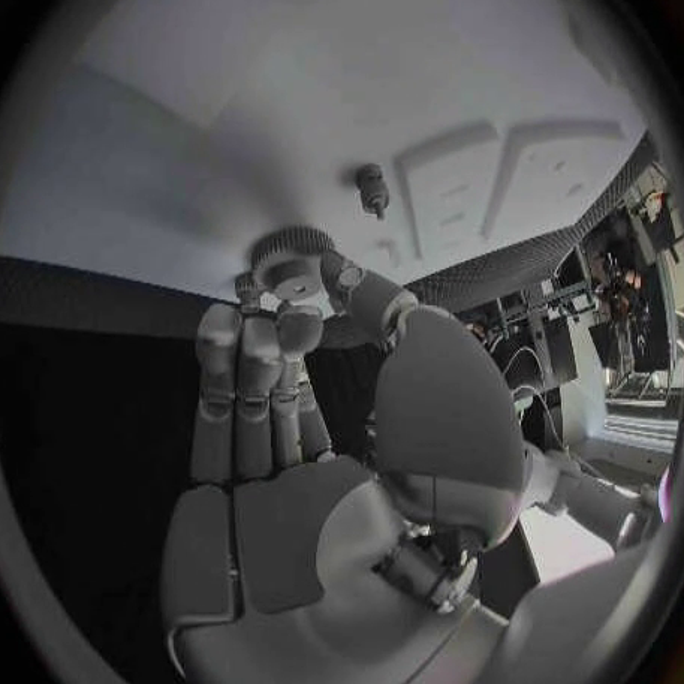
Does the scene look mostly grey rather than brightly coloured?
Yes, nearly everything appears in shades of grey, black and white.
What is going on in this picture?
A grey robotic hand is holding a toothed gear at its fingertips over a pale surface with raised shapes, with a cluttered room visible off to the right.
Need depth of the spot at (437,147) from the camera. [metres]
I'd say 0.071 m.
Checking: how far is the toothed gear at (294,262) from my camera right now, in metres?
Estimated at 0.118 m.
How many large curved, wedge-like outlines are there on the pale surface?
There are two large curved, wedge-like outlines.
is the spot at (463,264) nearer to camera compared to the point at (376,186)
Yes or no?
No
